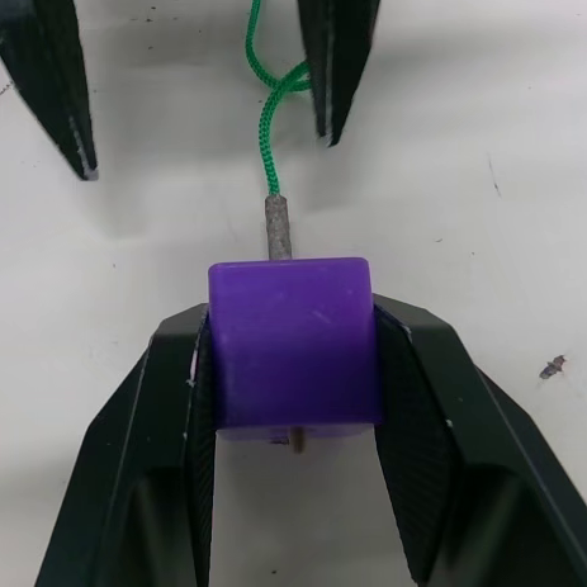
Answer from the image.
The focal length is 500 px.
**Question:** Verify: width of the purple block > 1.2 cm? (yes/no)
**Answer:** yes

